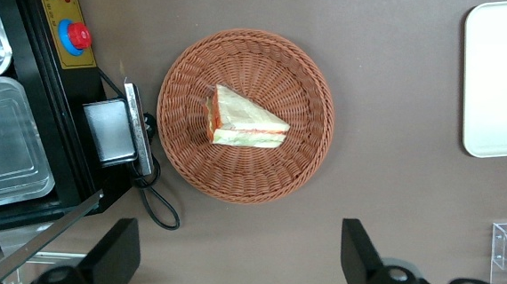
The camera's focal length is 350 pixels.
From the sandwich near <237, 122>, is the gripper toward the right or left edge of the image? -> right
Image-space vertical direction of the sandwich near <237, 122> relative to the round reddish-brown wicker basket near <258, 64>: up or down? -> down
